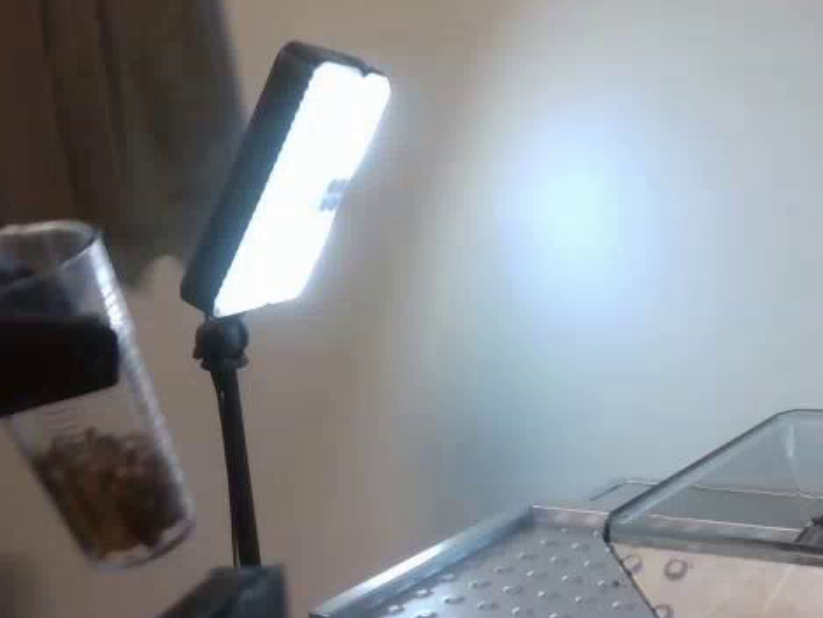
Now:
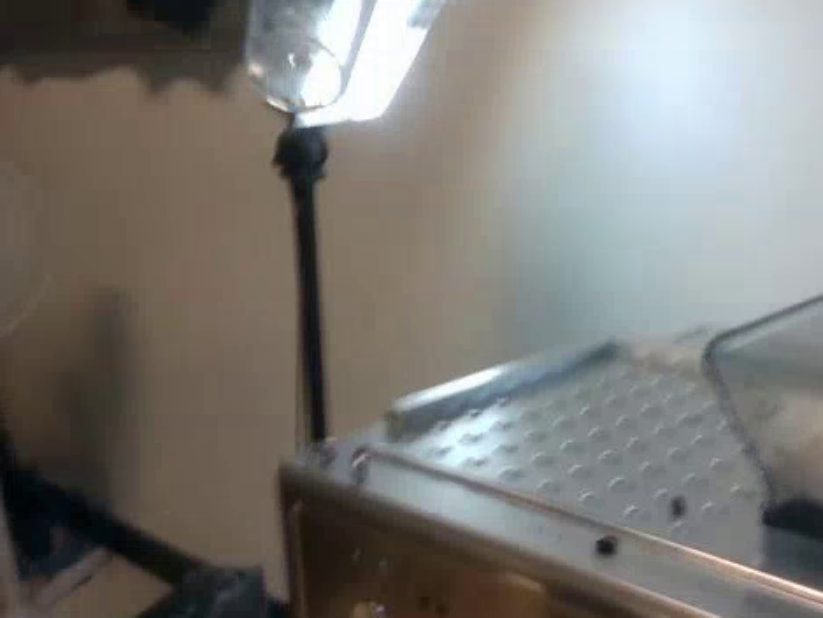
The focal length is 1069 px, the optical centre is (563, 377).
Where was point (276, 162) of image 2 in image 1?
[196, 355]
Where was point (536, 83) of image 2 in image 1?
[444, 247]
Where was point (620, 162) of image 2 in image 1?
[535, 312]
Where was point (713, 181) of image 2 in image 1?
[625, 320]
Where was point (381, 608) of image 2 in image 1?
out of view
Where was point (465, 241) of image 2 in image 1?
[394, 405]
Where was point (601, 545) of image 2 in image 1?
out of view
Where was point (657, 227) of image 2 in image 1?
[578, 369]
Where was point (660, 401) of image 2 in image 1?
[581, 567]
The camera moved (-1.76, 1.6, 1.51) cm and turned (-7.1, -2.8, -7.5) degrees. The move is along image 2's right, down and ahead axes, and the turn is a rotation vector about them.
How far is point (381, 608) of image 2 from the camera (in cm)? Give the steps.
Same point in image 1: out of view, so can't triangulate
Depth by eye ≈ 36.3 cm
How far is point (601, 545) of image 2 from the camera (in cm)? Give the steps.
Same point in image 1: out of view, so can't triangulate
Depth by eye ≈ 31.2 cm
